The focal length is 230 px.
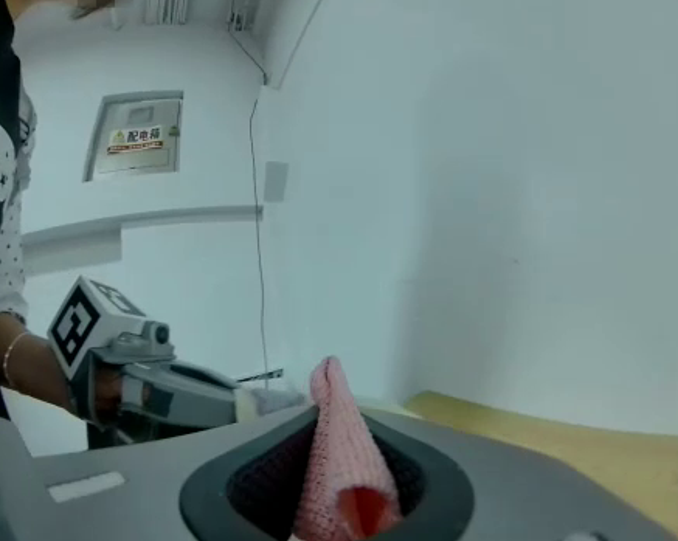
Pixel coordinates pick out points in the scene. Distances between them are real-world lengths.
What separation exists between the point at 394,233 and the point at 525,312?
0.313 metres

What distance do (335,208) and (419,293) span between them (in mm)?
387

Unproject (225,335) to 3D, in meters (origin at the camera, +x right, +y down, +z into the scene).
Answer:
(-0.512, 0.289, 0.963)

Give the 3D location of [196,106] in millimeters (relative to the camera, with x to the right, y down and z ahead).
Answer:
(-752, -903, 1014)

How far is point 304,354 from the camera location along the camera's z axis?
0.995 meters

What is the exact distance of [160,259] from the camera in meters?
0.878

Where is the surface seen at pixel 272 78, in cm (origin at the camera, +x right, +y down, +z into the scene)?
(-36.9, -111.2, 112.6)

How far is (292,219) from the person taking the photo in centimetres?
100.0

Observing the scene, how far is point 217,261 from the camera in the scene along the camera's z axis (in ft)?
3.287

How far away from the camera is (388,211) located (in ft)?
1.773

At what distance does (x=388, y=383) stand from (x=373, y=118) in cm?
68.5

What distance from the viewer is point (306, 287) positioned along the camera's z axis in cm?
92.1

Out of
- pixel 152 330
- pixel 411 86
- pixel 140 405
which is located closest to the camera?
pixel 140 405

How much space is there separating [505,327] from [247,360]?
1.012 metres

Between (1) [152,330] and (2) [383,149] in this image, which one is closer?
(1) [152,330]

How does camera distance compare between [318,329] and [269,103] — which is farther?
[269,103]

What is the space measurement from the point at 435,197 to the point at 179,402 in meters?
0.483

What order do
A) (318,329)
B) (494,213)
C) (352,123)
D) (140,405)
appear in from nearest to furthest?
1. (140,405)
2. (494,213)
3. (352,123)
4. (318,329)

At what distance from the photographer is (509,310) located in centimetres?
32.1

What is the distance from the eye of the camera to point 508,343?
322mm

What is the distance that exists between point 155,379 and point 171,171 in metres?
1.182

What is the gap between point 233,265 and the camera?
3.388 ft

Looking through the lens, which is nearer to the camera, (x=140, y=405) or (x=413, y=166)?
(x=140, y=405)
